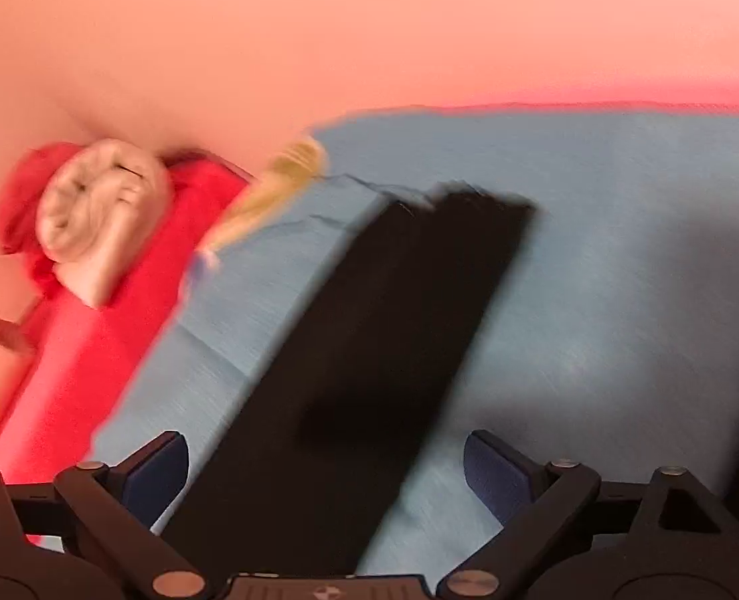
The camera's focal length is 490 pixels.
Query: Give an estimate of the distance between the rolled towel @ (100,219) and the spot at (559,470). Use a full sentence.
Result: A straight line from the rolled towel @ (100,219) to the spot at (559,470) would be 0.770 m long.
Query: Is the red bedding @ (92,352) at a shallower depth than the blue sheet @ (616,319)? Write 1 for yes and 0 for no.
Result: 0
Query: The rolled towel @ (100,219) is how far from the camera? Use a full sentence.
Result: In this image, the depth of the rolled towel @ (100,219) is roughly 0.692 m.
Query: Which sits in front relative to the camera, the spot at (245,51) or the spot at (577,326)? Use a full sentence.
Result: Of the spot at (245,51) and the spot at (577,326), the camera is closer to the spot at (577,326).
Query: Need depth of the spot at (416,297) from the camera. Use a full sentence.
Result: The range from the camera to the spot at (416,297) is 0.189 m.
